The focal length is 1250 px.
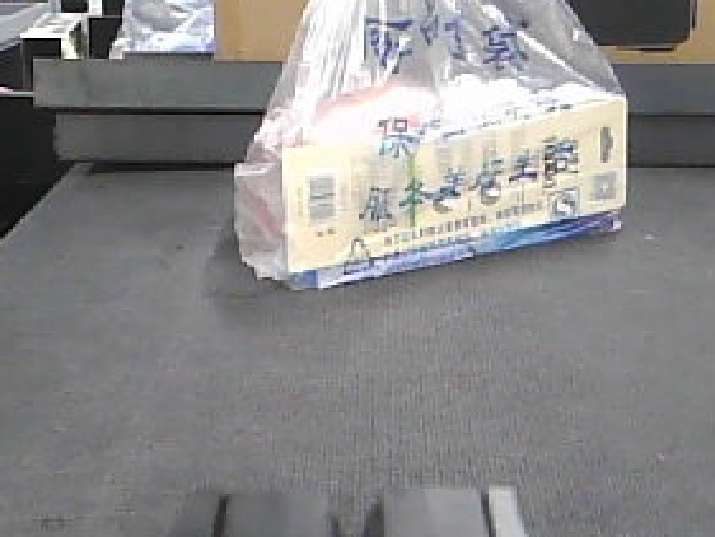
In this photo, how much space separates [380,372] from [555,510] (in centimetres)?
13.7

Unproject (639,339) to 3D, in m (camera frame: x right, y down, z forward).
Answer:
(0.136, 0.034, 0.608)

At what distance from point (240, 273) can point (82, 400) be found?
0.566 ft

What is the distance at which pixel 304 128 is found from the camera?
660 millimetres

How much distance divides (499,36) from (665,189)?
186 mm

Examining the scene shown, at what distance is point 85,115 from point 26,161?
42.1 cm

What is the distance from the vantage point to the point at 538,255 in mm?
726

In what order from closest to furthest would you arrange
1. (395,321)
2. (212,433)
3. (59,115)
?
(212,433) → (395,321) → (59,115)

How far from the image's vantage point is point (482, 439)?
50.9 cm

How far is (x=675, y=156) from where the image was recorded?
91.4 cm

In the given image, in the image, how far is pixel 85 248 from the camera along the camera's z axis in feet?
2.472

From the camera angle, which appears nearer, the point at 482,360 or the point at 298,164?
the point at 482,360

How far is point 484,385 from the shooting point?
1.833 feet

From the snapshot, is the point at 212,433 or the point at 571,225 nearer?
the point at 212,433

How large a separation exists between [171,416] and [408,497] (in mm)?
434

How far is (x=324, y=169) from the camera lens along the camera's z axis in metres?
0.659

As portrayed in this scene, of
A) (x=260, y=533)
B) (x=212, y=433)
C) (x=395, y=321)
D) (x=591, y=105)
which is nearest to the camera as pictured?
(x=260, y=533)

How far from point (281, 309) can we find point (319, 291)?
0.104 ft

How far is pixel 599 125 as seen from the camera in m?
0.745

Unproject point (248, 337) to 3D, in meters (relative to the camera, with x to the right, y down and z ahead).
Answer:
(-0.053, 0.034, 0.614)

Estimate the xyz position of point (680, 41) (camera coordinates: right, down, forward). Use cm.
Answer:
(23.7, -16.6, 92.0)

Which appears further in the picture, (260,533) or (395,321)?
(395,321)

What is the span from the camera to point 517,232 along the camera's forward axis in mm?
734
